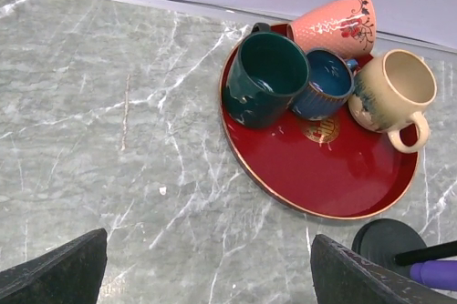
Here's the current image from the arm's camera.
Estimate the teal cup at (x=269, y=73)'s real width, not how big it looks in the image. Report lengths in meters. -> 0.080 m
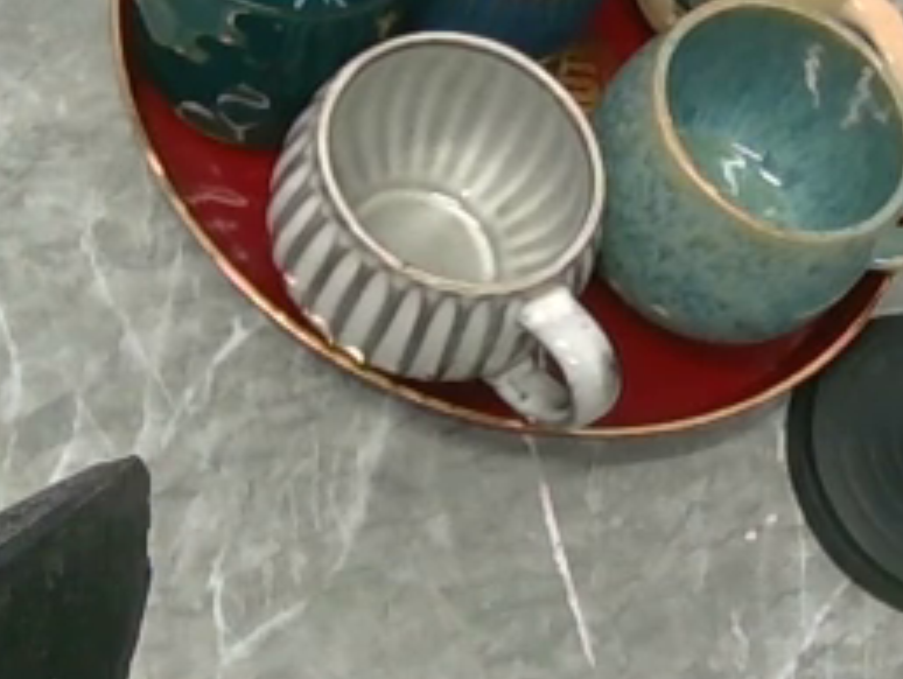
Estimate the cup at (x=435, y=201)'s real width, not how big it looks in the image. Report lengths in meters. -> 0.095 m
